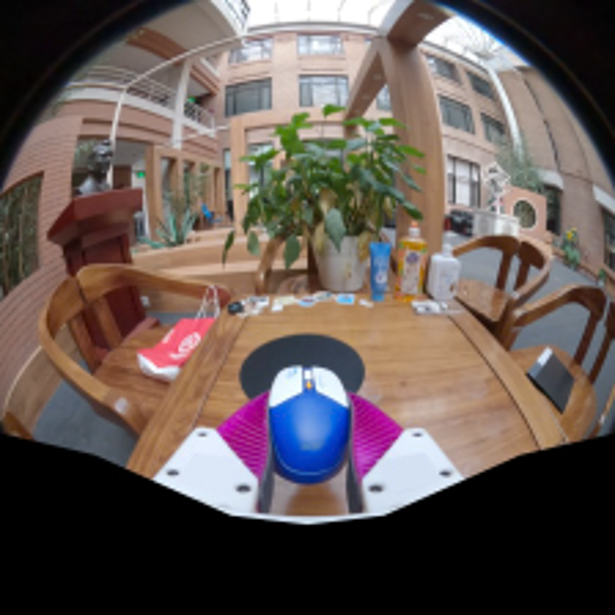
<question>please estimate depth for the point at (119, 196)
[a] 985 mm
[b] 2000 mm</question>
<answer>a</answer>
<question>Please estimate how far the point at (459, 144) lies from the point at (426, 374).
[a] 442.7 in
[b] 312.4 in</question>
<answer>b</answer>
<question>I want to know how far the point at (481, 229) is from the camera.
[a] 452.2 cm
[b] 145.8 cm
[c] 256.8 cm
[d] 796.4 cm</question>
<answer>a</answer>
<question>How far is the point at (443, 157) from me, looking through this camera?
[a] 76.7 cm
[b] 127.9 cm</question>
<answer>b</answer>
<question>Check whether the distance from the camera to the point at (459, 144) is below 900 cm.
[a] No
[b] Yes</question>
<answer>b</answer>
